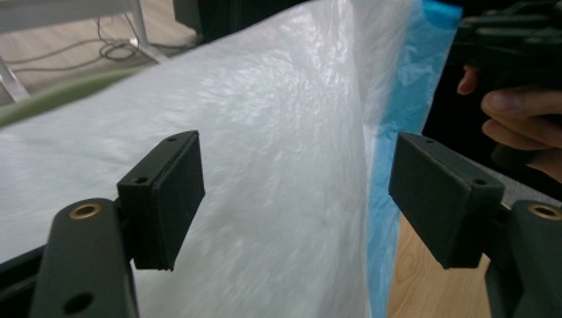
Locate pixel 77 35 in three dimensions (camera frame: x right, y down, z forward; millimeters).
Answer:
(-1414, -862, 1982)

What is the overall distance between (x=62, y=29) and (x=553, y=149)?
2.656m

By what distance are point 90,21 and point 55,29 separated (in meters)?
0.244

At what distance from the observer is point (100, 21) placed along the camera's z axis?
7.004 feet

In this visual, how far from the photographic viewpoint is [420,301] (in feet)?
1.049

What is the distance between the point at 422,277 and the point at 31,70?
84.41 inches

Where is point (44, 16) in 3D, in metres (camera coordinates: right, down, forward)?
(-1.200, -0.723, 1.449)

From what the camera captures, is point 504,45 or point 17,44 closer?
point 504,45

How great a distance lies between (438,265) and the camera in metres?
0.353

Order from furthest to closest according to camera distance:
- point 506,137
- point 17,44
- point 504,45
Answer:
point 17,44
point 506,137
point 504,45

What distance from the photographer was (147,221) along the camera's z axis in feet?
0.238

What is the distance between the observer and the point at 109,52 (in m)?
1.866

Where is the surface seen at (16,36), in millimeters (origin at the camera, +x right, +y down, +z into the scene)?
(-1726, -801, 1869)

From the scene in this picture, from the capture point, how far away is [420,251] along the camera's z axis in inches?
14.34

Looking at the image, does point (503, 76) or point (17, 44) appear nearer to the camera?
point (503, 76)

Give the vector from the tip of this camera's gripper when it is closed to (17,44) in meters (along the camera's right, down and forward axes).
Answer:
(-1.662, -0.718, 1.695)

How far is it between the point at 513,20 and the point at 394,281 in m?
0.278

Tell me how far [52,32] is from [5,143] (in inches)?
95.76

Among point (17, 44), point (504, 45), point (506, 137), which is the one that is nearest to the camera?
point (504, 45)

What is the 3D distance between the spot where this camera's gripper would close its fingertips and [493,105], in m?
0.144

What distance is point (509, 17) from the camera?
0.572 ft

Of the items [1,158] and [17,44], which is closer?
[1,158]

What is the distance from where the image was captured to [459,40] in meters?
0.182

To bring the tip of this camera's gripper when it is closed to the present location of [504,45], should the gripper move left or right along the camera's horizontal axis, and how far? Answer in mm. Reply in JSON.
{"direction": "right", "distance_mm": 118}

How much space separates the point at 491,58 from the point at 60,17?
197.6 centimetres

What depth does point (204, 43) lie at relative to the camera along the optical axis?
6.232 feet
